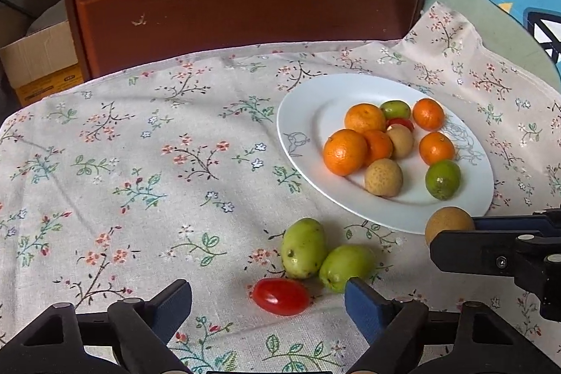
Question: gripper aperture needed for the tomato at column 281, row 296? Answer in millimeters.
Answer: Approximately 21 millimeters.

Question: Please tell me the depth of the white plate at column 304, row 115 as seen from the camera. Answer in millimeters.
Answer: I'd say 273 millimeters.

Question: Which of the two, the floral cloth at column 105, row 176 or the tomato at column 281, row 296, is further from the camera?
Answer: The floral cloth is the farther one.

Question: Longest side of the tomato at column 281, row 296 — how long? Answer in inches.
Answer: I'd say 1.3 inches.

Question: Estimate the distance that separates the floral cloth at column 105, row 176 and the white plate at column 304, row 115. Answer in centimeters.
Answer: Looks like 17.5 centimeters.

